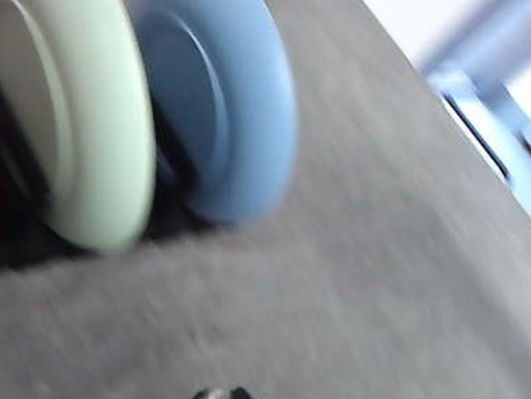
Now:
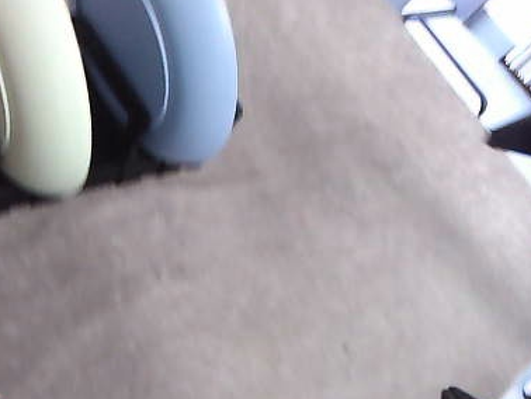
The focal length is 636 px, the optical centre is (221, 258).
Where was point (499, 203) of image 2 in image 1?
out of view
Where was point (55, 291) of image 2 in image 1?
[89, 350]
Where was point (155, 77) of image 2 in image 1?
[208, 137]
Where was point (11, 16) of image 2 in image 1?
[78, 69]
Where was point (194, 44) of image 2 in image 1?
[251, 105]
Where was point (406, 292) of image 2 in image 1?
[444, 368]
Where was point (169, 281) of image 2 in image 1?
[205, 345]
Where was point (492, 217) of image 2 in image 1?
[528, 293]
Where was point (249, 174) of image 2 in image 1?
[286, 238]
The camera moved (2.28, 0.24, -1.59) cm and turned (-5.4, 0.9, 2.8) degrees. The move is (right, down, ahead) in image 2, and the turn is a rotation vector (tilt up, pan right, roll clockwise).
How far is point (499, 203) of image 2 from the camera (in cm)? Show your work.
In image 1: out of view, so can't triangulate
Estimated depth ≈ 83.4 cm
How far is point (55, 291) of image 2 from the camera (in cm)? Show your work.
In image 1: (89, 350)
Lens distortion: small
With the camera's turn undone = (89, 350) rotated by (5.4, -0.9, -2.8) degrees = (83, 296)
Disparity in x = 83 - 55 = 28 px
Pixels from centre = 83 - 221 = -138 px
Depth = (focal length × move right - pixels from centre × move ahead) / disparity = (636 × 2.28 - (-138) × (-1.59)) / 28 = (1450.08 - 219.42) / 28 = 1230.66 / 28 = 44.0 cm
